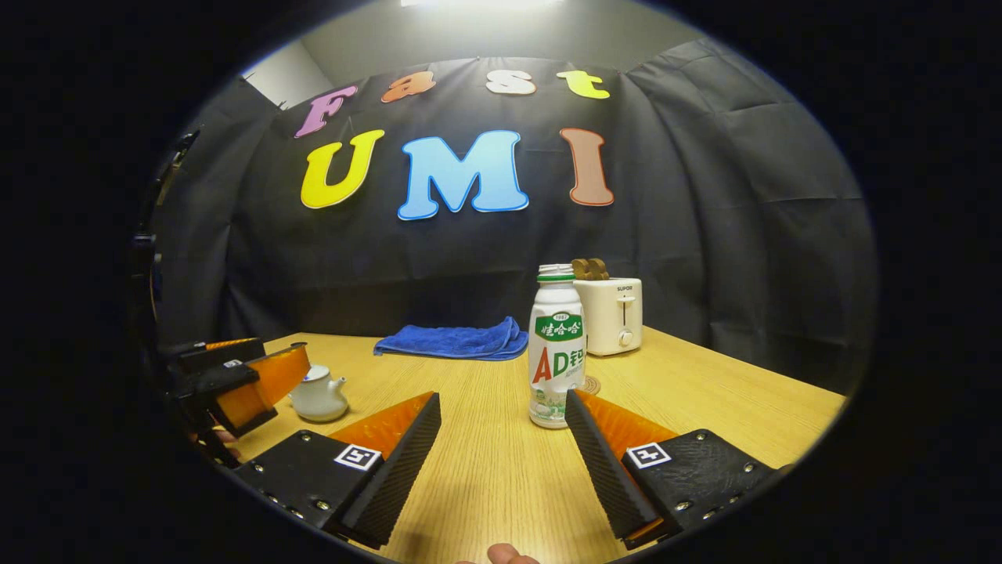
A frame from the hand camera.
The teapot sits, compared with the blue cloth at <495, 343>, to the left in the photo.
The bottle is the target; the vertical direction the teapot needs to travel in the image is up.
To reach the teapot, the bottle would have to move horizontally in the image, toward the left.
toward the blue cloth at <495, 343>, the camera-relative depth direction for the bottle: farther
the teapot is the destination; in depth from the camera, the blue cloth at <495, 343> goes closer
